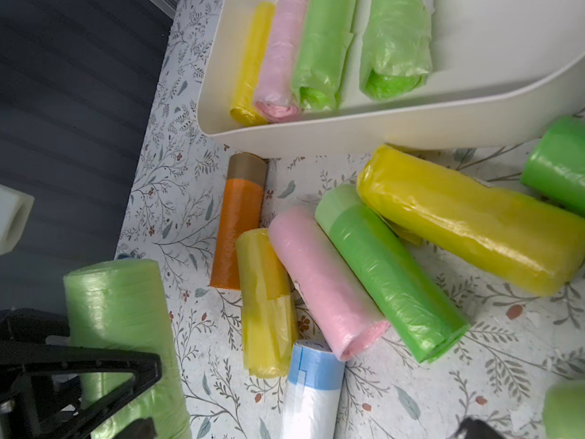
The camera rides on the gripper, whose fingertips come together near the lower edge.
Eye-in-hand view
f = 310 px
The arm's lateral step to align the jaws with the bright green roll near (x=428, y=321) is 7.5 centimeters right.
In the left-right direction, the pink roll near (x=345, y=312) is displaced from the claw by 2.4 centimeters right.
The fingertips would draw level with the bright green roll near (x=428, y=321) after a forward move of 10.3 centimeters.
The pink roll near (x=345, y=312) lies at roughly 23.6 centimeters from the camera.
